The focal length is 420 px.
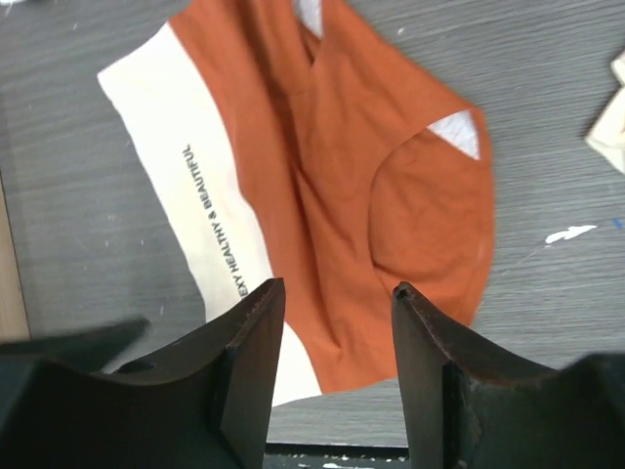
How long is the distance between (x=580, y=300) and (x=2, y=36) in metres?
0.476

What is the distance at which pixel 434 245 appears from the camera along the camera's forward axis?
0.276 metres

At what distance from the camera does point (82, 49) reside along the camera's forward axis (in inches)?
13.28

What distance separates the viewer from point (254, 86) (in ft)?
0.931

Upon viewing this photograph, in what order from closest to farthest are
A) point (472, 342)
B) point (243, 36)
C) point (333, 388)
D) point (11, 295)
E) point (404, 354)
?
point (472, 342) → point (404, 354) → point (243, 36) → point (333, 388) → point (11, 295)

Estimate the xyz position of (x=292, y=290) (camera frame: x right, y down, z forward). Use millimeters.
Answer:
(-14, 40, 305)

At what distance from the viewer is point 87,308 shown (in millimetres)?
376

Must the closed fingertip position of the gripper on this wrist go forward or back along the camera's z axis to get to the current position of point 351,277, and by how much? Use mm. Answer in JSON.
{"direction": "forward", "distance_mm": 147}

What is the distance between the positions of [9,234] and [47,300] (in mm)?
66

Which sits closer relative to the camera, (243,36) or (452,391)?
(452,391)

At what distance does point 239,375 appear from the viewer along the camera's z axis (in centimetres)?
8.7

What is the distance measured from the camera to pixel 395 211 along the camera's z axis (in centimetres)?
28.1

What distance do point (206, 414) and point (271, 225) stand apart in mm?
239

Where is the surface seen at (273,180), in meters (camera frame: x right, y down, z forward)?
(-0.026, -0.037, 0.291)

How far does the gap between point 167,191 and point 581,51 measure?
29.5cm

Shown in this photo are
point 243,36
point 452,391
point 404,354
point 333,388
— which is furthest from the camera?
point 333,388

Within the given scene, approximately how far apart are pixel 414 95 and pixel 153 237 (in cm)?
22.5

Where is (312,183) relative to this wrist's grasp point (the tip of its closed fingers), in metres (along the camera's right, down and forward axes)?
(-0.008, -0.055, 0.144)

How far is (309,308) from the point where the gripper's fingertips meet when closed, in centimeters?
15.9

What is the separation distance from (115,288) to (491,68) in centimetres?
33.0

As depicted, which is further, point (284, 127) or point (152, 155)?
point (152, 155)

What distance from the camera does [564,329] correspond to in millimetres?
260

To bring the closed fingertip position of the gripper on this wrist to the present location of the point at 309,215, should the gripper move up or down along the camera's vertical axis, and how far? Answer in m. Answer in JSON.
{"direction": "up", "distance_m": 0.033}

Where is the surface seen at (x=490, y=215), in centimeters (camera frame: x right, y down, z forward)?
(11.4, -1.2, 26.3)

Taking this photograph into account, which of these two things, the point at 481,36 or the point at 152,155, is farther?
the point at 152,155

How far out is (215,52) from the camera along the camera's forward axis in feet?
0.996

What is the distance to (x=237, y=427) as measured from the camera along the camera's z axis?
85mm
